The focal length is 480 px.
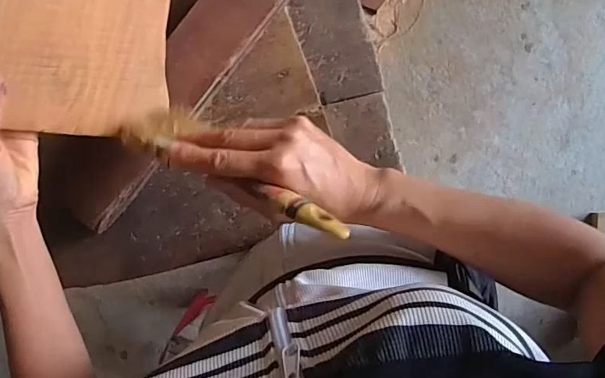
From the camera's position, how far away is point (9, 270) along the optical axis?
33.0 cm

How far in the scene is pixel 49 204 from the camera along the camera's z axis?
50.7 cm

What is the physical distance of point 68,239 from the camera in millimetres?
518

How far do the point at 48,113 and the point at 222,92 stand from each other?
196 millimetres

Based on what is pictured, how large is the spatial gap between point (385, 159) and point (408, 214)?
161 mm

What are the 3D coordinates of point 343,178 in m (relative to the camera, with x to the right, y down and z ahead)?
(0.031, -0.008, 0.365)

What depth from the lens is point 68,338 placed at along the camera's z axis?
0.353 meters

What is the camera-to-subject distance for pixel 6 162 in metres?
0.321

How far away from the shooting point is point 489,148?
130.8 cm

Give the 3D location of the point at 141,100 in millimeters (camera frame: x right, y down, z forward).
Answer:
(-147, -81, 418)

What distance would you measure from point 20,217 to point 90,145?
158 mm

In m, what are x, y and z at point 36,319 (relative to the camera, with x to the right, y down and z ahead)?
(-0.205, 0.112, 0.332)

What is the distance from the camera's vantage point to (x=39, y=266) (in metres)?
0.355

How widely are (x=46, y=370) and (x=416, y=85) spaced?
1192 mm

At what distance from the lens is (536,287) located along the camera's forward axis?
1.136 feet

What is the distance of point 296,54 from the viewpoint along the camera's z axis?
0.500 metres
